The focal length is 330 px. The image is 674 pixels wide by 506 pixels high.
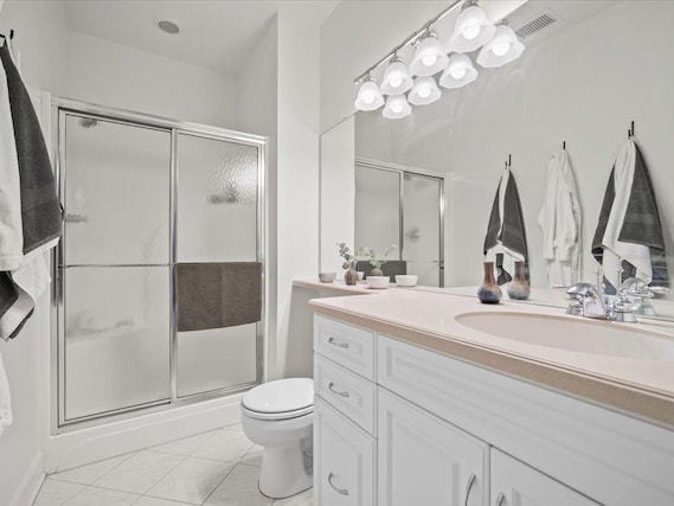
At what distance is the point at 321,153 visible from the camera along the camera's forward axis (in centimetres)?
238

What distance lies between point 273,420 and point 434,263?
101cm

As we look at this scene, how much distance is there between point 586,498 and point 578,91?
44.8 inches

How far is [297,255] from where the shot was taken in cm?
230

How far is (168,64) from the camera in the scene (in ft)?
8.99

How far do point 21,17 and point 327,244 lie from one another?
1.74 meters

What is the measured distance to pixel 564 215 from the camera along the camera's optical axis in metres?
1.10

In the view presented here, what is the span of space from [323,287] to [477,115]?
45.9 inches

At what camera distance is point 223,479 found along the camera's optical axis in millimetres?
1602

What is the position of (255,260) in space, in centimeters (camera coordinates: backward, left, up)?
(-231, 55, -5)

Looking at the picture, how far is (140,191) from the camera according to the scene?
216cm

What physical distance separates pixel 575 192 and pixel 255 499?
174cm

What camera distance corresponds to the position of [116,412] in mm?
1920

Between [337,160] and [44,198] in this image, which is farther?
[337,160]

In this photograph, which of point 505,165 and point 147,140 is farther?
point 147,140

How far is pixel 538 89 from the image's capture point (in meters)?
1.19

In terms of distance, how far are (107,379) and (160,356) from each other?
1.03 feet

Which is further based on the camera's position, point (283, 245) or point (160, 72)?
point (160, 72)

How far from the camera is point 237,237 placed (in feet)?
7.52

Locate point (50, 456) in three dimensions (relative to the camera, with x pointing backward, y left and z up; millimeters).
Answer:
(-1684, 1389, -990)

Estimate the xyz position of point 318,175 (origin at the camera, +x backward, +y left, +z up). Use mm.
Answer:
(-2387, 130, 549)

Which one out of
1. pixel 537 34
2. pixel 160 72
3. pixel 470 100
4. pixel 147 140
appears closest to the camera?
pixel 537 34

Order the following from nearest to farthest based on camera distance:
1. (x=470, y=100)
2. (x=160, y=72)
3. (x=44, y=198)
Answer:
(x=44, y=198)
(x=470, y=100)
(x=160, y=72)
